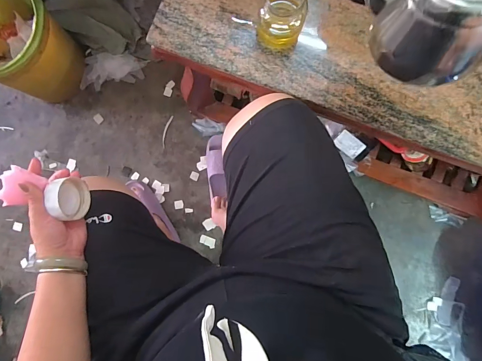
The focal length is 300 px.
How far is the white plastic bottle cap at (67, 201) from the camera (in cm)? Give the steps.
Edge pixels: (43, 198), (90, 198)
Real size ≈ 7.0 cm
Apparent size = 90 - 43 = 47 px
Distance = focal length * real size / apparent size = 300 * 7.0 / 47 = 44.7 cm
